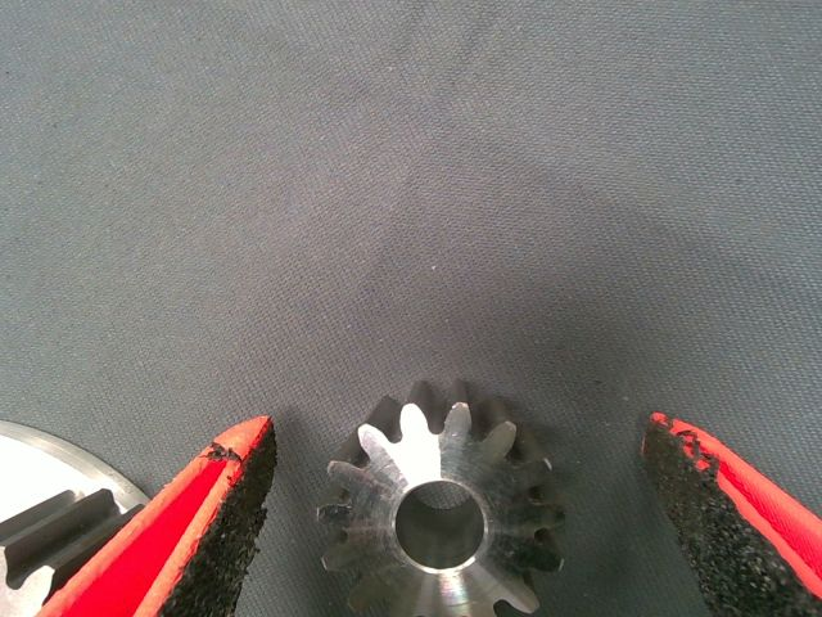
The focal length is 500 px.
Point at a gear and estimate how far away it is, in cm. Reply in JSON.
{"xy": [443, 521], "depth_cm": 9.6}
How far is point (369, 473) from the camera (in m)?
0.083
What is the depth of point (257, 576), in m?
0.108
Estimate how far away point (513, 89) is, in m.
0.102
